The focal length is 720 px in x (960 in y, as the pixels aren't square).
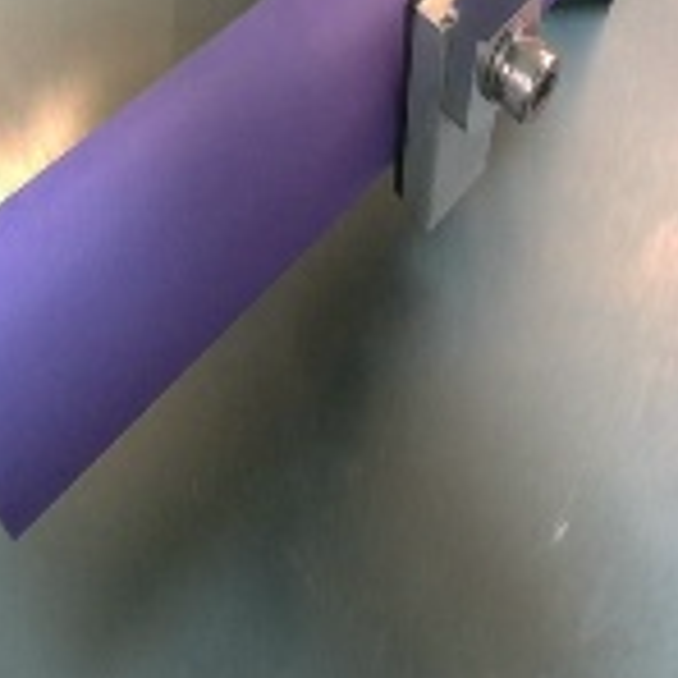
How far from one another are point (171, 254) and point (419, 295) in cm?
7.0

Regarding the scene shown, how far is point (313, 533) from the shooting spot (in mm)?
147

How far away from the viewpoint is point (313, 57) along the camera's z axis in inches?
5.05

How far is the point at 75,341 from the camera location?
11.0cm

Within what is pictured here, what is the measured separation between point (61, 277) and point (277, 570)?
0.06 metres

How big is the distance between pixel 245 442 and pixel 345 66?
0.06 meters

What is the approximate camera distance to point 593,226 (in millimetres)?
179

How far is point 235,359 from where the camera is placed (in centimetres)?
16.2

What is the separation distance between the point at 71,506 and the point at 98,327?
0.05m

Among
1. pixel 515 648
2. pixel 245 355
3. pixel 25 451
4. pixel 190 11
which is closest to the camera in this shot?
pixel 25 451

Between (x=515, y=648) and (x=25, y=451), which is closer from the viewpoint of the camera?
(x=25, y=451)

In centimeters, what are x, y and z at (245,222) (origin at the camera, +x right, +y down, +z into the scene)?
(-1.6, -1.5, 12.4)

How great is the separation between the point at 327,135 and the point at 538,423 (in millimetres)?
67

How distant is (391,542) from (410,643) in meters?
0.01

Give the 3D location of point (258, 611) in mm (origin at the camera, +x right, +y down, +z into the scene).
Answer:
(-15, 39, 141)

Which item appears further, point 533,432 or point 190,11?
point 190,11

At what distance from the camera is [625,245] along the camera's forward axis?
17.7 centimetres

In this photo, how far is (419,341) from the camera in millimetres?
165

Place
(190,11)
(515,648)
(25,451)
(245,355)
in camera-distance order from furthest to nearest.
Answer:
(190,11) → (245,355) → (515,648) → (25,451)

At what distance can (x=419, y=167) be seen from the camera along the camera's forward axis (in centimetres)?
14.7

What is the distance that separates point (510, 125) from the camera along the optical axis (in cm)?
19.2

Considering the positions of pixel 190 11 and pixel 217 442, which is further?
pixel 190 11

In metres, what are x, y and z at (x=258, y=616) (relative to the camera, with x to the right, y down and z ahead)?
(-0.015, 0.039, 0.141)
